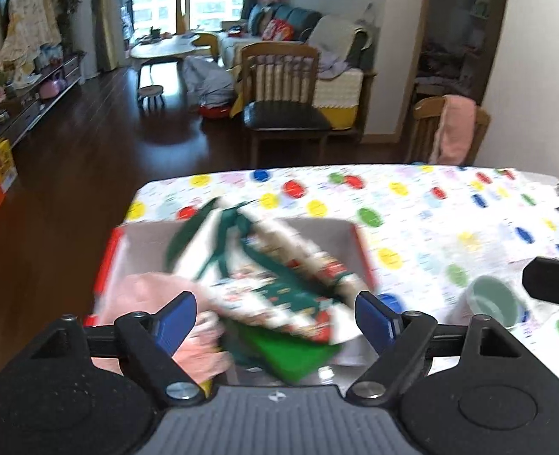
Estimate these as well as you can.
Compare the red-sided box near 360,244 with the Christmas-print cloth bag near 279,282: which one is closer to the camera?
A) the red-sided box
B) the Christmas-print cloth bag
B)
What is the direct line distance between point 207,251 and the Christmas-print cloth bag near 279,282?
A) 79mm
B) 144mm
A)
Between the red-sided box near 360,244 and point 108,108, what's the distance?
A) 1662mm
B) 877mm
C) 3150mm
C)
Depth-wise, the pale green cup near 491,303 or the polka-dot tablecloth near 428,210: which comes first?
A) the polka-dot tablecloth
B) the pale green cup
B)
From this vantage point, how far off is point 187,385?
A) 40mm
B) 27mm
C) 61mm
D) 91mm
C)
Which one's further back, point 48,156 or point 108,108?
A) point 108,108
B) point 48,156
A)
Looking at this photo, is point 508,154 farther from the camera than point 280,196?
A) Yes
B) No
A)
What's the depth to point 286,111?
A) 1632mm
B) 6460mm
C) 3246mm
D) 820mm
A)
